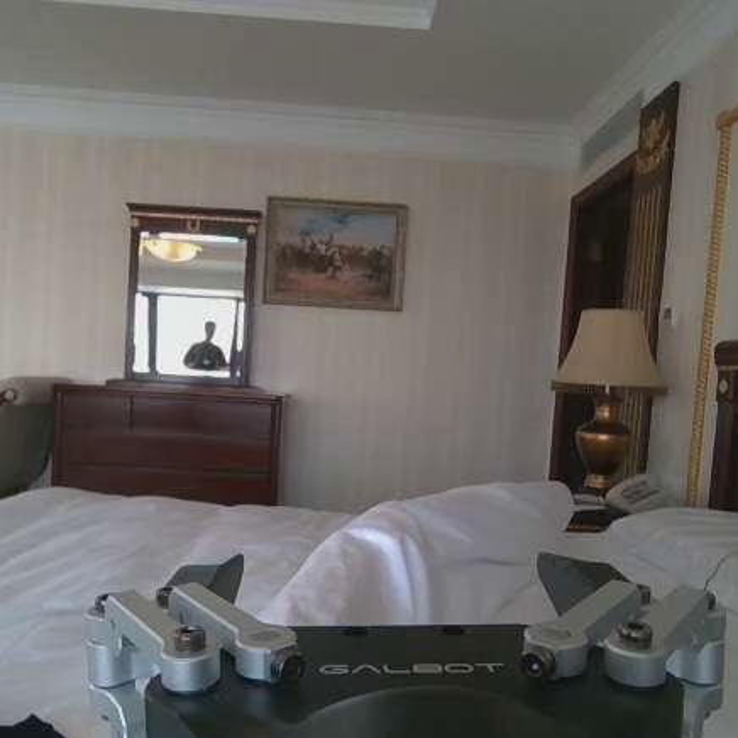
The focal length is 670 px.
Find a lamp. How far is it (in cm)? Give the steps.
Position in the image: (610, 359)
Edge pixels: (586, 310), (627, 451)
Size in pixels = sqrt((627 - 586)^2 + (451 - 310)^2) = 147 px
Actual size ≈ 57.2 cm
Distance from the camera = focal length * actual size / size in pixels = 670 * 57.2 / 147 = 260.7 cm
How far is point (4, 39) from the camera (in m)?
3.140
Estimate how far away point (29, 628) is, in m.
0.944
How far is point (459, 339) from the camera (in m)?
3.875
